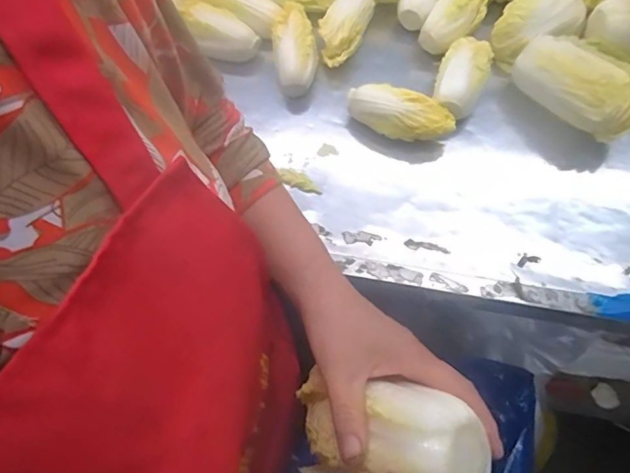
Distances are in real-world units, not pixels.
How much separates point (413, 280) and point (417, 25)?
337 mm

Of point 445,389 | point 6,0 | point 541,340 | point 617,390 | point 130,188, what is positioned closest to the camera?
point 6,0

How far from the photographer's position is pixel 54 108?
0.185m

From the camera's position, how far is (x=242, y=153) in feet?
1.224

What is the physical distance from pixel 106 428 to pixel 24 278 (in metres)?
0.071

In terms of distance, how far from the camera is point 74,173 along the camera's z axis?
0.194 meters

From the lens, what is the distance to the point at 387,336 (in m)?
0.339

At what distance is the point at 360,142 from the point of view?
57.5 centimetres

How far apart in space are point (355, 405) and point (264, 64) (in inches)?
19.08

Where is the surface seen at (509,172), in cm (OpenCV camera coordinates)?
(22.3, -7.5, 57.7)

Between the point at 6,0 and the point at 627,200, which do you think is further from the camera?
the point at 627,200

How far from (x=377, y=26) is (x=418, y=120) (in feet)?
0.663

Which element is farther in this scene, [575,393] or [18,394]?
[575,393]

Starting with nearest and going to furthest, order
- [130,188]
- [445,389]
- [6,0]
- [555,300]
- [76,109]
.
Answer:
[6,0], [76,109], [130,188], [445,389], [555,300]

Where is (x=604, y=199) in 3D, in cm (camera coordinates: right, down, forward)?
(31.6, -4.2, 55.4)

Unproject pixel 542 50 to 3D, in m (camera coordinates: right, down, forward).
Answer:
(0.250, -0.205, 0.546)

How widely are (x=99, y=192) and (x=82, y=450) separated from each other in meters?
0.103

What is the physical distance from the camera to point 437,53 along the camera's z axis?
59.9 cm

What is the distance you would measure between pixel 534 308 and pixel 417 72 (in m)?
0.323

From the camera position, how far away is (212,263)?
0.250 meters

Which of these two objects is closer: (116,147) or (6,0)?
(6,0)

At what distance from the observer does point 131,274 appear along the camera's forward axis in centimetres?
21.2

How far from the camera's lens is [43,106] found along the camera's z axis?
0.598ft
